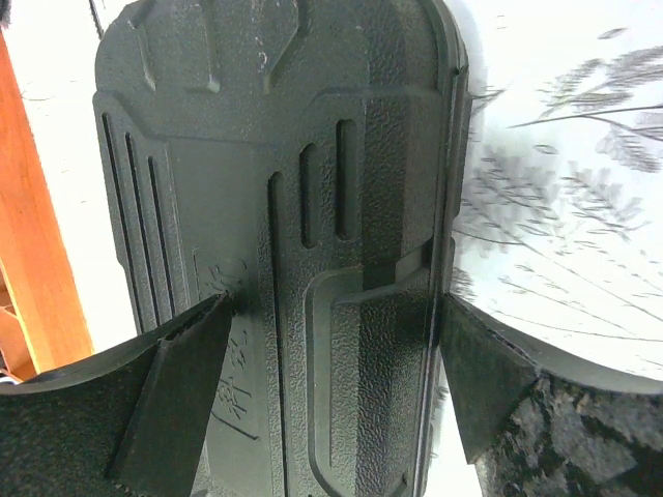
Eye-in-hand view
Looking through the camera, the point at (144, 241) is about 16.8 cm away.
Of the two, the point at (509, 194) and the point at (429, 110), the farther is the point at (509, 194).
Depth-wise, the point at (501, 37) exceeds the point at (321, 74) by 2.8 cm.
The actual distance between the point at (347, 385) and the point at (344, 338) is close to 1.7 cm.
